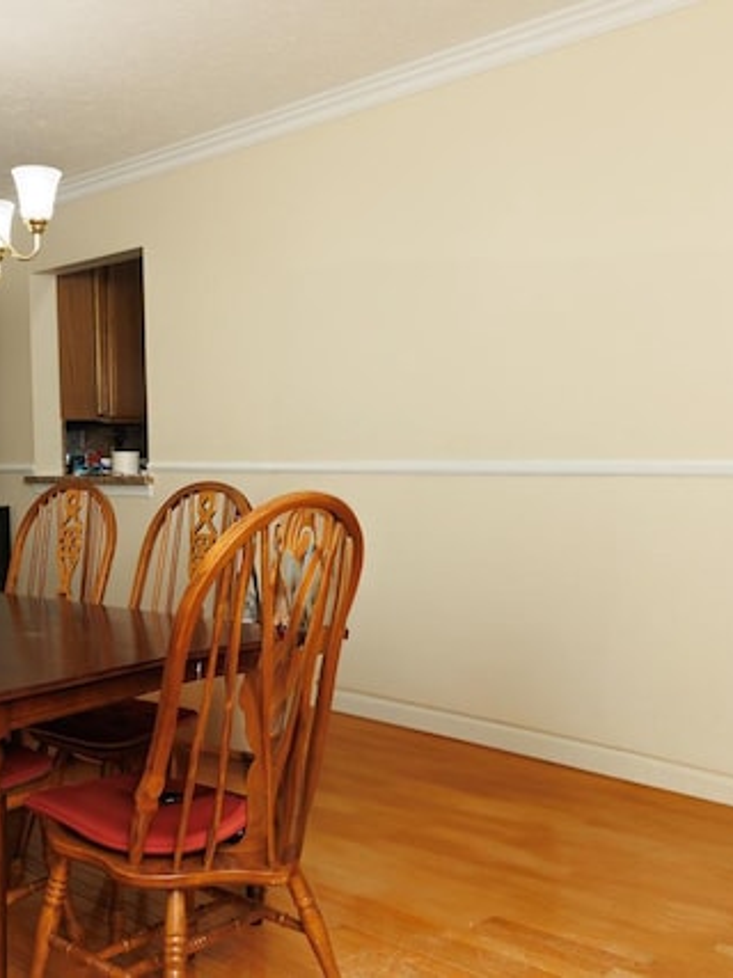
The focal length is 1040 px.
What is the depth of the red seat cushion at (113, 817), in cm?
178.1
